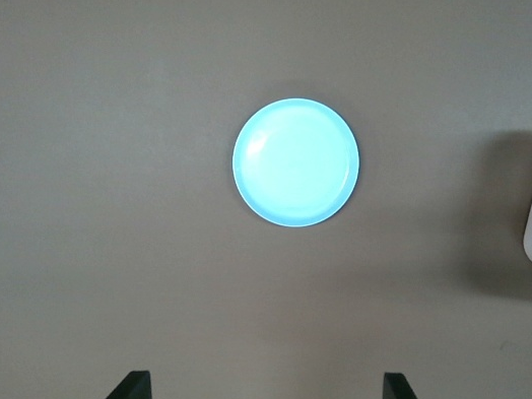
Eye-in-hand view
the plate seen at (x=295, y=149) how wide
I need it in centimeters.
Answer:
Around 18.5 cm across.
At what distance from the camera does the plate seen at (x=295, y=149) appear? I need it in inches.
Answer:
The plate seen at (x=295, y=149) sits about 22.9 in away.
